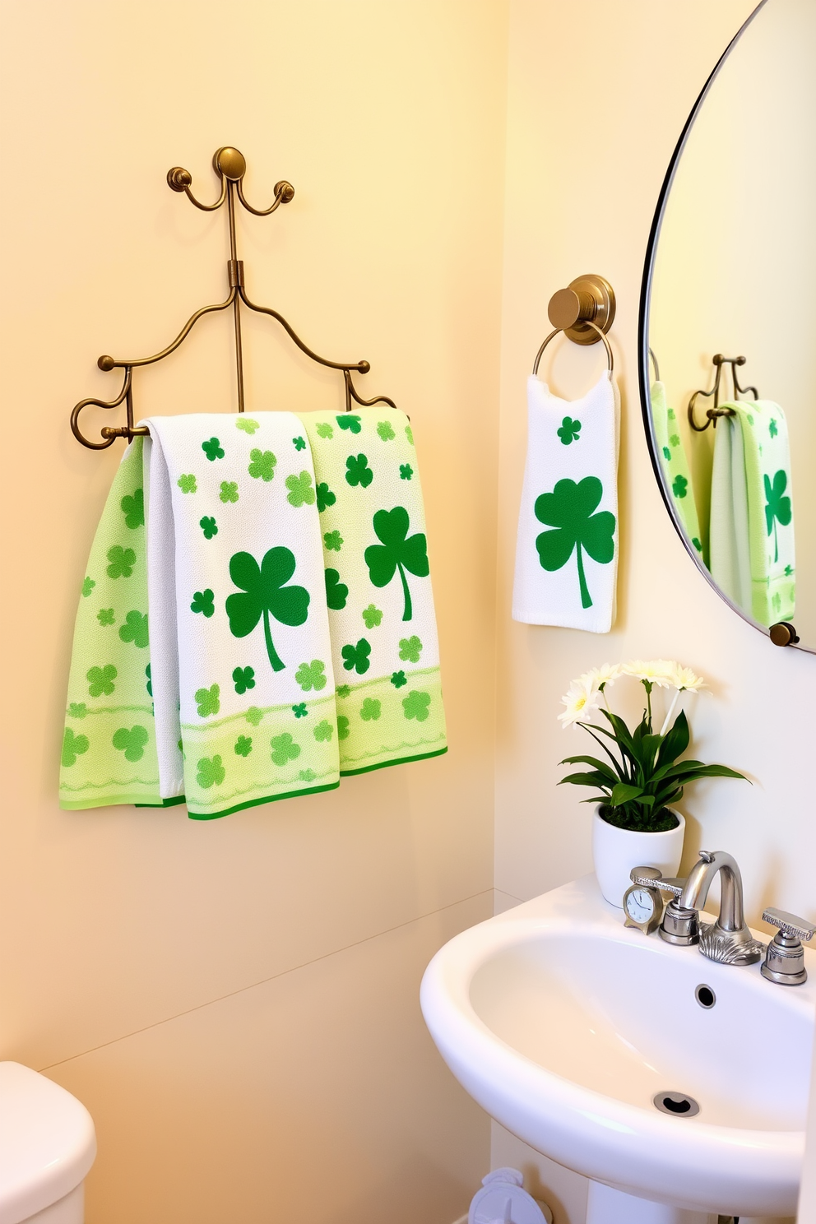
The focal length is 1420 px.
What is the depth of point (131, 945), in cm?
173.6
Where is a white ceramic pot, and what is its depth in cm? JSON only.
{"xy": [632, 855], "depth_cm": 176.6}
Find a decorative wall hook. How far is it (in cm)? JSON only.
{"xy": [235, 300], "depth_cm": 172.1}
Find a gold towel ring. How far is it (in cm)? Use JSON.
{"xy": [563, 330], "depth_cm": 184.6}
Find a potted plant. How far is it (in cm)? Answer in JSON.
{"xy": [634, 771], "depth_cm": 180.8}
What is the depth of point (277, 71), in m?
1.722
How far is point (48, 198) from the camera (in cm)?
157.2
